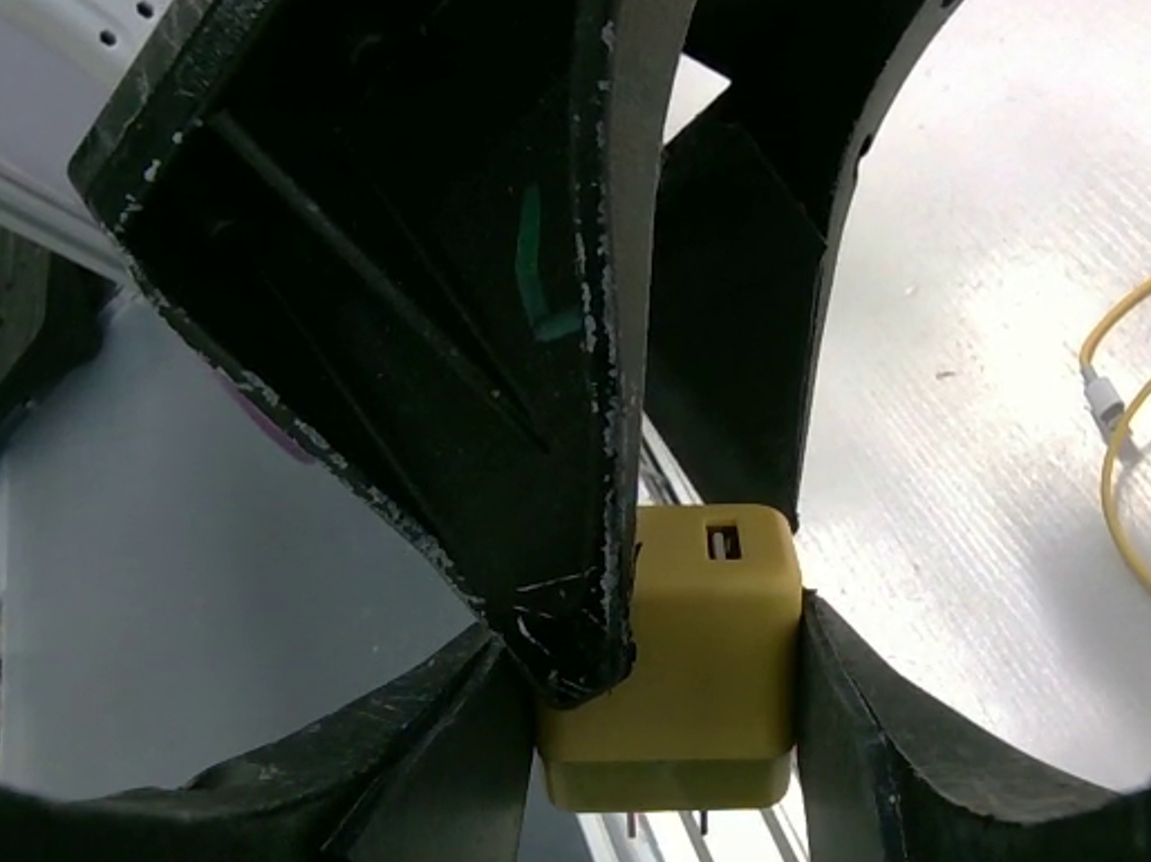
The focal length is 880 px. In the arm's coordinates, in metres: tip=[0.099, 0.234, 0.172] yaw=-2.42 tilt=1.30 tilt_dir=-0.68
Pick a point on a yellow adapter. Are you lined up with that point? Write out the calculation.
Yellow adapter: at (693, 733)
Where the gripper would land if it went straight down: (667, 612)
Gap right in the picture ~ 0.011 m
Gap up in the picture ~ -0.022 m
Picture right, in the arm's axes = (cos(yaw), sin(yaw)) = (cos(-2.42), sin(-2.42)) = (-0.751, -0.661)
Picture up, in the arm's axes = (-sin(yaw), cos(yaw)) = (0.661, -0.751)
Move = gap right * picture right + gap up * picture up = 0.011 * (-0.751, -0.661) + (-0.022) * (0.661, -0.751) = (-0.023, 0.009) m
Target = tip + move = (0.099, 0.234) + (-0.023, 0.009) = (0.076, 0.243) m
Distance to move = sqrt((-0.023)**2 + 0.009**2) = 0.025 m
Lined up (within 0.02 m)? 0.025 >= 0.02, so no
